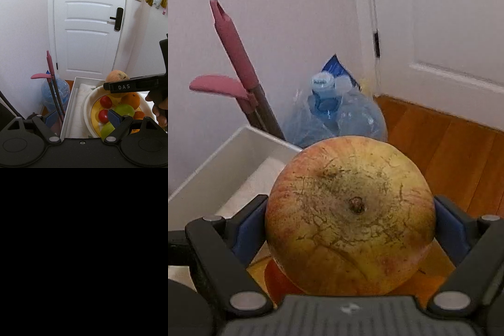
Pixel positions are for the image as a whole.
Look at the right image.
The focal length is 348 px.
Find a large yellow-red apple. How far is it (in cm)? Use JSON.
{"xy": [351, 214], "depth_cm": 10.7}
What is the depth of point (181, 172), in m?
0.756
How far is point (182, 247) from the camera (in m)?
0.080
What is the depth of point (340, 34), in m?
1.159
